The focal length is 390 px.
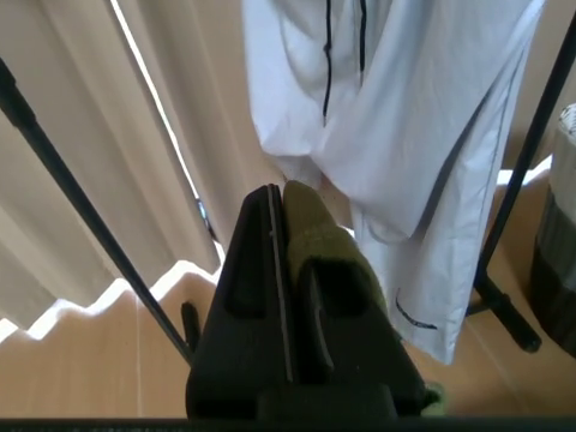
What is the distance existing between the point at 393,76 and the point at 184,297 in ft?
2.66

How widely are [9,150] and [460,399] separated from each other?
1009 mm

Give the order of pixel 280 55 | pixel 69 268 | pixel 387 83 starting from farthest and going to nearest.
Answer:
1. pixel 69 268
2. pixel 280 55
3. pixel 387 83

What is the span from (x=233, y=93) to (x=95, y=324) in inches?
29.61

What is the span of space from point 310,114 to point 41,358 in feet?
3.20

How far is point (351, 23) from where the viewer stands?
455 mm

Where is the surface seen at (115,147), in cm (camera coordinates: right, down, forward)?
(-32.2, -13.0, 70.0)

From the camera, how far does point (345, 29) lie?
46.5cm

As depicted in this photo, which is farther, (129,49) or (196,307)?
(196,307)

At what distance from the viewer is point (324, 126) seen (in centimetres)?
54.1

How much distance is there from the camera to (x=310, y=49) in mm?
528

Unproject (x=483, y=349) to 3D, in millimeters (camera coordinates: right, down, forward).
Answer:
(430, 297, 900)

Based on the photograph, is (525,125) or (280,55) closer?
(280,55)

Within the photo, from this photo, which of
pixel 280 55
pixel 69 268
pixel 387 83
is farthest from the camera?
pixel 69 268

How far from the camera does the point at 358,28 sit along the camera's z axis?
44.9 centimetres

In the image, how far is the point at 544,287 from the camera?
0.85 m

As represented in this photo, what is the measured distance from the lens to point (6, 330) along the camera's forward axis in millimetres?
1036

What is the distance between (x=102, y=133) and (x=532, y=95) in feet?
2.91

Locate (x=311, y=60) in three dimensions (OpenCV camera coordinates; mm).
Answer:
(31, -212, 533)

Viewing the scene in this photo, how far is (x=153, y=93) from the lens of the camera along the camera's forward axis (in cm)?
65.5

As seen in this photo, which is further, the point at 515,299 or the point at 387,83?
the point at 515,299

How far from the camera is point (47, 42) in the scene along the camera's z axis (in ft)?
1.80

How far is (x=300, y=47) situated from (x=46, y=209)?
605mm
